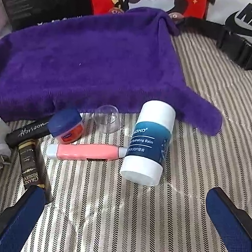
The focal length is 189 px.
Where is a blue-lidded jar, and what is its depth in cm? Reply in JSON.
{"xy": [66, 126], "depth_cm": 17.6}
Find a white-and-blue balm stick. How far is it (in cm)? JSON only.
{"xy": [149, 141], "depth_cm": 15.9}
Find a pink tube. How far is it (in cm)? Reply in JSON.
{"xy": [88, 152], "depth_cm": 18.4}
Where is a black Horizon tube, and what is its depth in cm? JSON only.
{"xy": [28, 131], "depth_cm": 20.1}
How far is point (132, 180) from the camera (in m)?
0.172
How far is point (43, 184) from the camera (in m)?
0.170
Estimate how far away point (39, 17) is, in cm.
33.6
